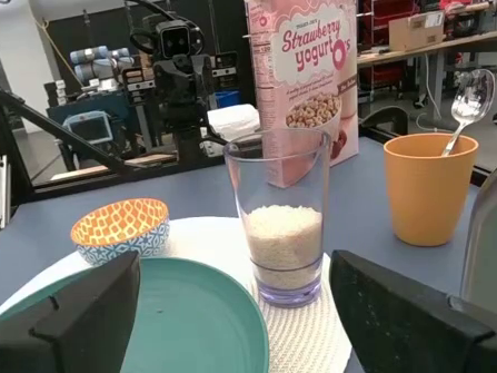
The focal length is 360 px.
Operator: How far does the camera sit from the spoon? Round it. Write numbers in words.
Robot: thirty-five centimetres
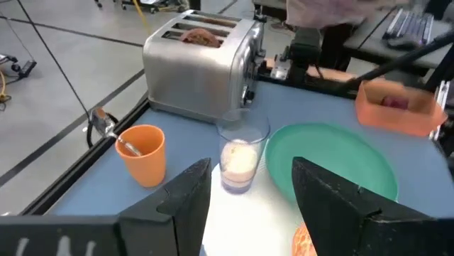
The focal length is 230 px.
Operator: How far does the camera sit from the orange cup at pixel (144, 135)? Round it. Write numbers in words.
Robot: forty-two centimetres
